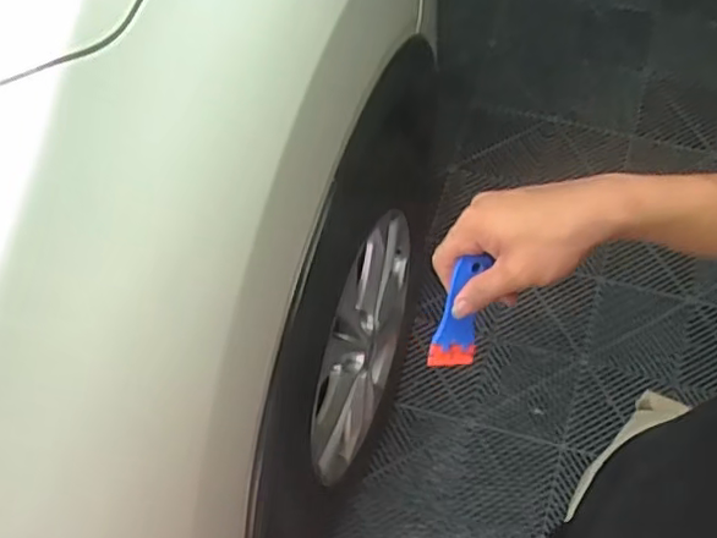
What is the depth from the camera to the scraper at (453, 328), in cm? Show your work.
Opposite edges: (470, 254), (449, 368)
Actual size parallel to the image plane ≈ 8.9 cm
Size in the image = √((470 - 449)² + (368 - 254)²) = 116 px
Focal length ≈ 750 px
Depth = focal length × actual size / size in the image = 750 × 8.9 / 116 = 57.5 cm
